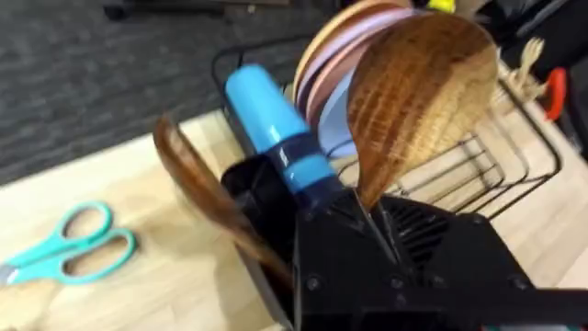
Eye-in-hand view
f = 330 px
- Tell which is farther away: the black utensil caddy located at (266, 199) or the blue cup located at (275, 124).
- The blue cup.
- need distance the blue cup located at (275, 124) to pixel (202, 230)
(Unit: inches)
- 5.7 inches.
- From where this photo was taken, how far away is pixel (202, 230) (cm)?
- 37.4 centimeters.
